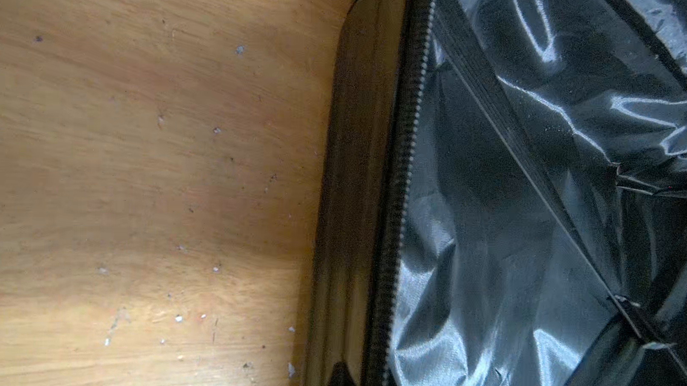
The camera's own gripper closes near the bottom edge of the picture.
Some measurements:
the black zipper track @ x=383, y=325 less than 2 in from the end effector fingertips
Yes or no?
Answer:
Yes.
